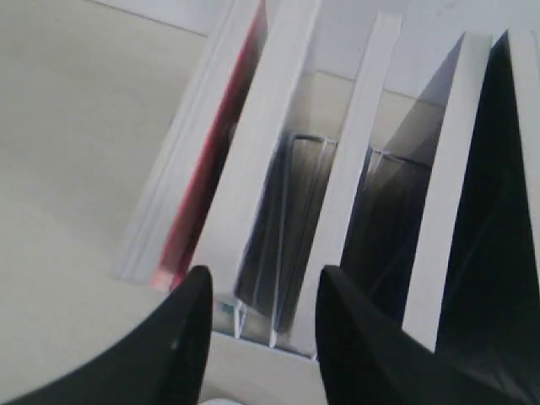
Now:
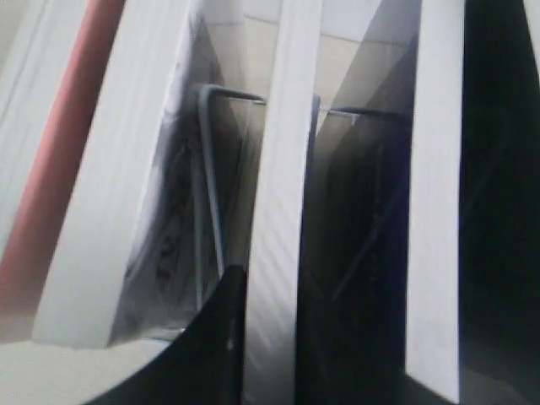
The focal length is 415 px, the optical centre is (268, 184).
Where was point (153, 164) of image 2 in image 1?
[262, 188]
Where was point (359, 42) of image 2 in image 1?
[413, 98]
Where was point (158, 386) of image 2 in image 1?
on the gripper
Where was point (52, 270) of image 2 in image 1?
[198, 248]
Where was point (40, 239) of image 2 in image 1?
[185, 229]
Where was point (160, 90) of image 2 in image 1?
[271, 142]
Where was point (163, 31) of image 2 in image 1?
[275, 104]
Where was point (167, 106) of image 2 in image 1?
[274, 152]
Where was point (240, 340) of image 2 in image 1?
on the gripper
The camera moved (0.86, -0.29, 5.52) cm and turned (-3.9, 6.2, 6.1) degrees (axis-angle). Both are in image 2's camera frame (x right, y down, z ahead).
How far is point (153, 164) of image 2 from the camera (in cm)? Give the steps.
In image 1: (262, 188)
Lens distortion: small
With the camera's turn undone = (262, 188) rotated by (3.9, -6.2, -6.1) degrees = (216, 163)
Shift in x = 216 - 153 = 63 px
Pixels from centre = 216 - 268 = -52 px
Depth = (focal length × move right - pixels from centre × move ahead) / shift = (415 × 0.86 - (-52) × 5.52) / 63 = (356.9 - (-287.04)) / 63 = 643.94 / 63 = 10.2 cm
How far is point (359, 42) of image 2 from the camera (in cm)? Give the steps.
In image 1: (413, 98)
Lens distortion: small
With the camera's turn undone = (413, 98) rotated by (3.9, -6.2, -6.1) degrees = (355, 59)
Shift in y = 59 - 42 = 17 px
Pixels from centre = 59 - 184 = -125 px
Depth = (focal length × move down - pixels from centre × move ahead) / shift = (415 × (-0.29) - (-125) × 5.52) / 17 = (-120.35 - (-690)) / 17 = 569.65 / 17 = 33.5 cm
